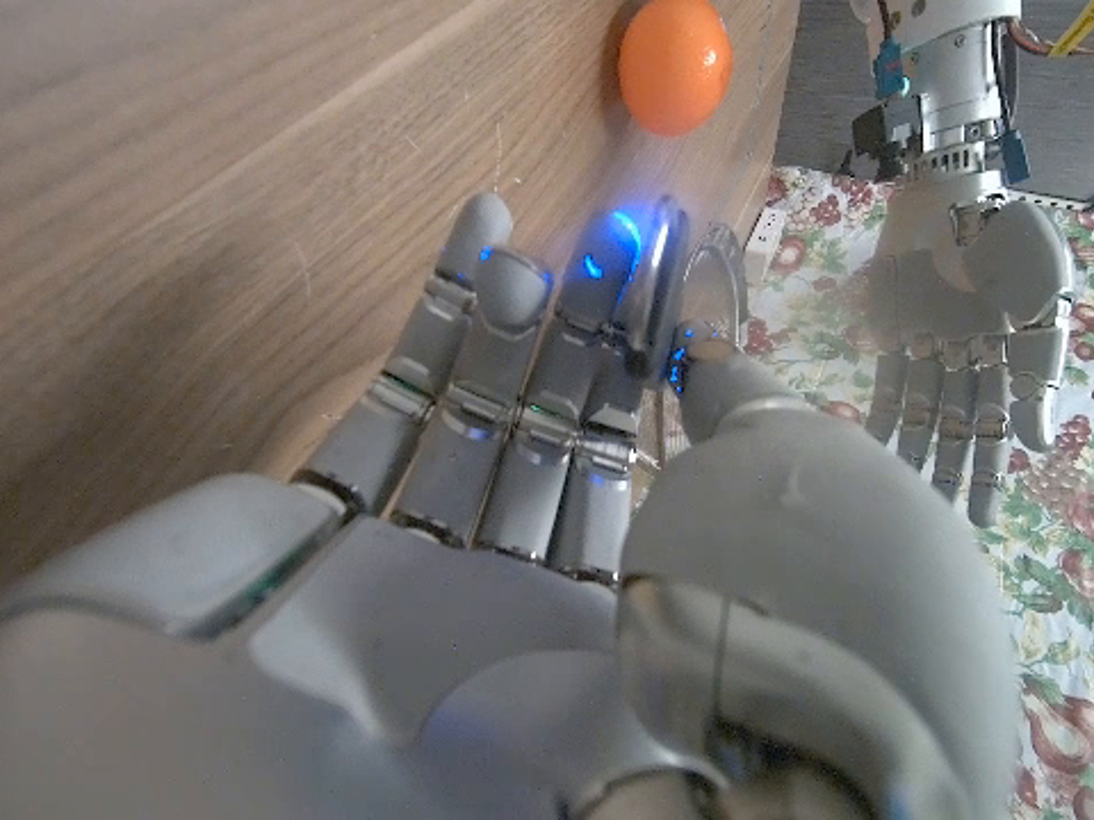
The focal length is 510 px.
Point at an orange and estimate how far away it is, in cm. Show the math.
Location: (675, 37)
Edges: (618, 68), (730, 68)
Apparent size = 730 − 618 = 112 px
Physical size ≈ 6.8 cm
Depth = focal length × physical size / apparent size = 510 × 6.8 / 112 = 31.0 cm
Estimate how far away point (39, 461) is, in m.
0.13
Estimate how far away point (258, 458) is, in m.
0.19
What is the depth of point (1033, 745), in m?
0.54
